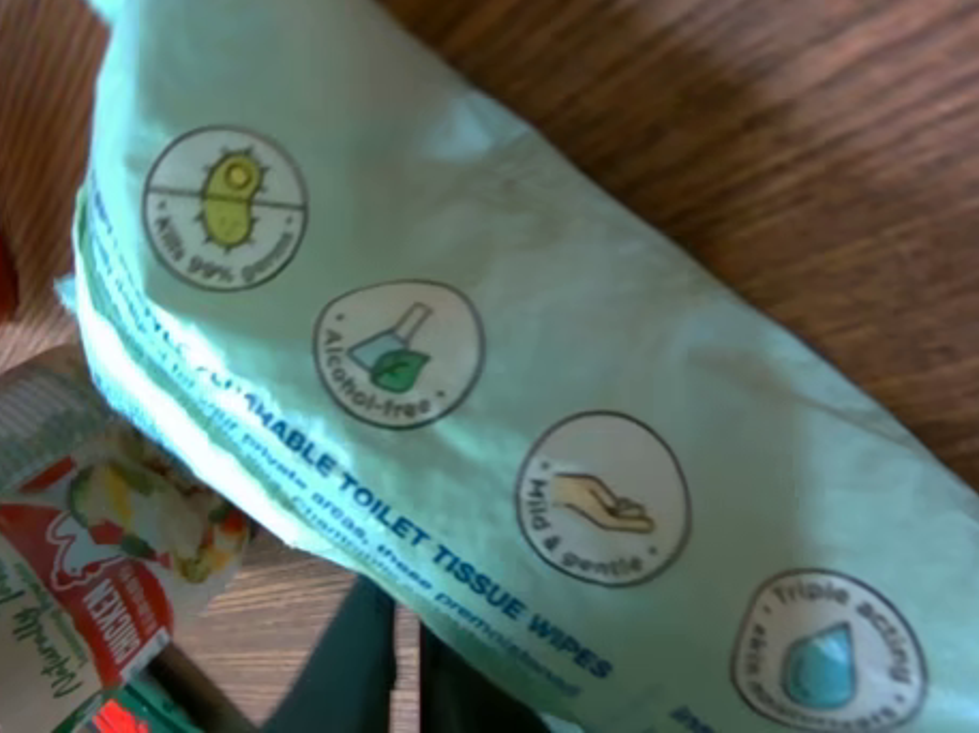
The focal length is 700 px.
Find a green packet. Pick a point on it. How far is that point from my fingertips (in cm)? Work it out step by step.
Where the fingertips would meet: at (405, 601), depth ≈ 9.5 cm
Green packet: at (420, 348), depth ≈ 6.0 cm
Ahead = object depth − fingertip depth = 6.0 − 9.5 = -3.5 cm
Right of the fingertips ≈ 0.1 cm
Down from the fingertips ≈ -3.5 cm
Straight-line distance = √(ahead² + right² + down²) = √((-3.5)² + 0.1² + (-3.5)²) = 5.0 cm
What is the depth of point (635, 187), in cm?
7.3
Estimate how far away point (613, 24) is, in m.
0.066
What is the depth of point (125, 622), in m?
0.123
